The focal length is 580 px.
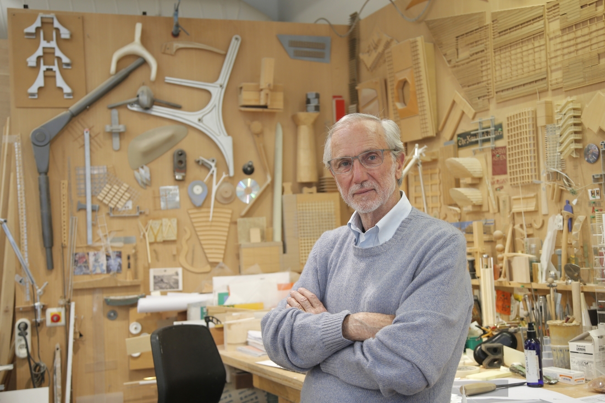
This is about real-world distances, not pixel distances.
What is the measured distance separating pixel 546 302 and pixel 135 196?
3.02 meters

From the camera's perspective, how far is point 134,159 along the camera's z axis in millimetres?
4480

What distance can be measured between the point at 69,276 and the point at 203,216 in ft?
3.54

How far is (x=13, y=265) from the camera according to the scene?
167 inches

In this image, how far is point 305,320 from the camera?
5.72 ft

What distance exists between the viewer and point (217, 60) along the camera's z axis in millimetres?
4703

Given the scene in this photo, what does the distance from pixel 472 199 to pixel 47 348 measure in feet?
10.4

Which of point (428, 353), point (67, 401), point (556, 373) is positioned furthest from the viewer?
point (67, 401)

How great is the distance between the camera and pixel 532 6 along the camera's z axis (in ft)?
10.4

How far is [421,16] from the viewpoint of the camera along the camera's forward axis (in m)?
4.03

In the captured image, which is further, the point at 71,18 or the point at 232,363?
the point at 71,18

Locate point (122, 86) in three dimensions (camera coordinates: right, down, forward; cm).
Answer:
(-140, -90, 451)

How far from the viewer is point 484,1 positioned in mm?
3533

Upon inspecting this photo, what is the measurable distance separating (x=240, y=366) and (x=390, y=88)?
2302 mm

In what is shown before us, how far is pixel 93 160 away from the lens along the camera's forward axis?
442 cm

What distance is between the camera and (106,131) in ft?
14.4

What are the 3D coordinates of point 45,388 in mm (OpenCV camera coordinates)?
(-1578, 1151, 3547)

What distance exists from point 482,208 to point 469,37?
108 cm

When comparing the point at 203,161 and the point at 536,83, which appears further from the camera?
the point at 203,161

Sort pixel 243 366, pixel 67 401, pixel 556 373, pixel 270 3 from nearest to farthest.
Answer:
1. pixel 556 373
2. pixel 243 366
3. pixel 67 401
4. pixel 270 3

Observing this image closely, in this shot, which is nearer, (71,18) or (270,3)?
(71,18)

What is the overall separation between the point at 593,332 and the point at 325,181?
2.60 meters

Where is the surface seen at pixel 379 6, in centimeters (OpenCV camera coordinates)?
(61, -154, 455)
